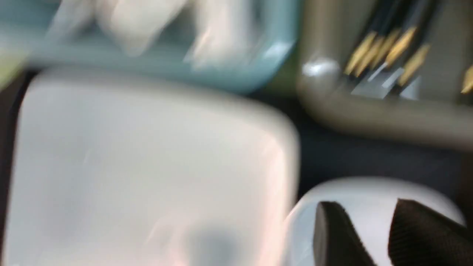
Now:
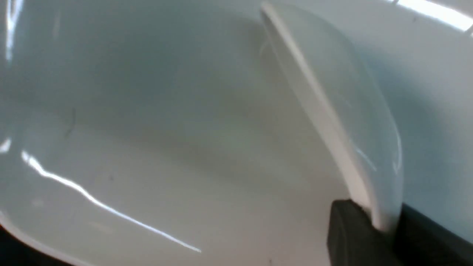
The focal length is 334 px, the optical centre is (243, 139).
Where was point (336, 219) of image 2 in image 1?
on the gripper
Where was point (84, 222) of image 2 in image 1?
out of view
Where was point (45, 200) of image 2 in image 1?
out of view
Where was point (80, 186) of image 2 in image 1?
out of view
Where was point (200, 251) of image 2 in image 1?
out of view
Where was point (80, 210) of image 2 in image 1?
out of view
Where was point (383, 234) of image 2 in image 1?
on the gripper
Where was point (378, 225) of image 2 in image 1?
on the gripper
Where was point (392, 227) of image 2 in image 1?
on the gripper
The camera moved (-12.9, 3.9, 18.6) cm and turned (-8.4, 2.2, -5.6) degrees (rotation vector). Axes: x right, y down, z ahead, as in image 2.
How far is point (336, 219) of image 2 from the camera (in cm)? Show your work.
In image 1: it moves with the camera, so can't triangulate
Estimated depth: about 9.9 cm
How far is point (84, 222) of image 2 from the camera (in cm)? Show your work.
In image 1: out of view, so can't triangulate
Estimated depth: about 14.6 cm
